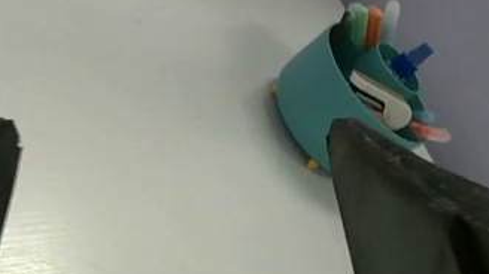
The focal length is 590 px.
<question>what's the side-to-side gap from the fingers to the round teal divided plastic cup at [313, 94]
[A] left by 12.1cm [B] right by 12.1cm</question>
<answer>[B]</answer>
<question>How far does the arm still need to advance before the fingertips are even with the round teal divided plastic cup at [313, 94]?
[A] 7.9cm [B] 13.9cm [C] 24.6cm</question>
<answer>[C]</answer>
